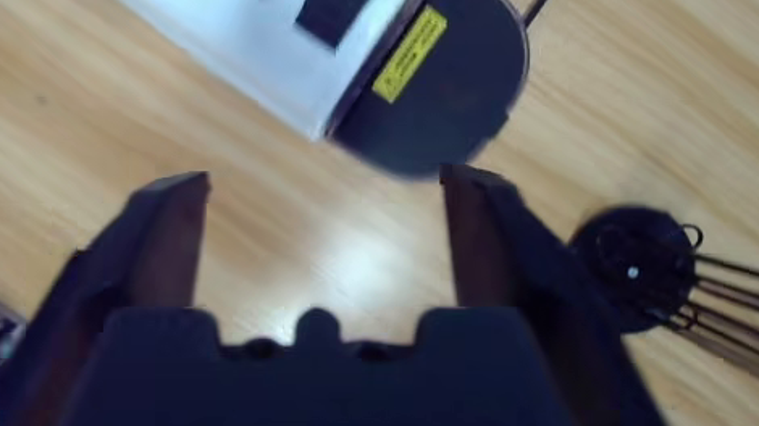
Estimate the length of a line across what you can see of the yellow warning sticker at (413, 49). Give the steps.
True span: about 4.8 cm
Opposite edges: (380, 96), (439, 13)
Span in the image = sqrt((439 - 380)^2 + (96 - 13)^2) = 102 px
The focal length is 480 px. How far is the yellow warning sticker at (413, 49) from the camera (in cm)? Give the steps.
Depth = focal length * true span / span in the image = 480 * 4.8 / 102 = 22.6 cm
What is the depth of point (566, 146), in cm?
40.3
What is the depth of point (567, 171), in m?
0.405
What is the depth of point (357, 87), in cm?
23.2
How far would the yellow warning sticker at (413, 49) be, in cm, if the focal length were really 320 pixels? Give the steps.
Depth = focal length * true span / span in the image = 320 * 4.8 / 102 = 15.1 cm
